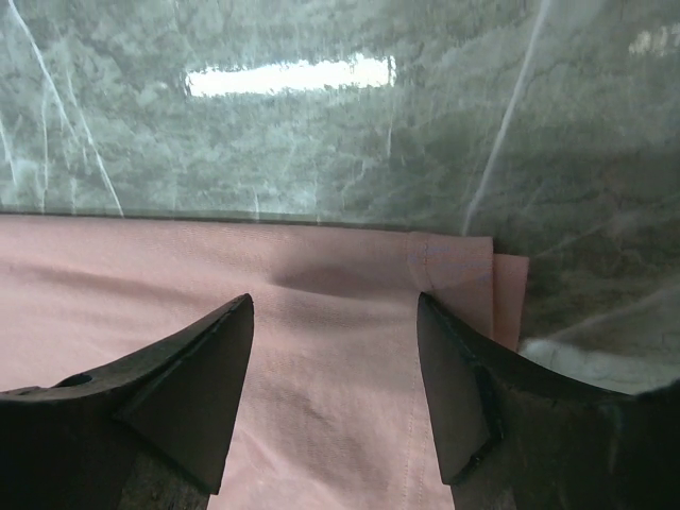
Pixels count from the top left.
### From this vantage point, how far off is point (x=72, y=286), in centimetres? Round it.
20 cm

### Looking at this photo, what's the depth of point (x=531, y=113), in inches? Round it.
5 in

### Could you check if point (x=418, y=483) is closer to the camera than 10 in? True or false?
true

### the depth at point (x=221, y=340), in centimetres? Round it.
11 cm

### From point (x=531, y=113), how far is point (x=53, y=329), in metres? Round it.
0.24 m

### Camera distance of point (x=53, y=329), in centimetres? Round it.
21 cm

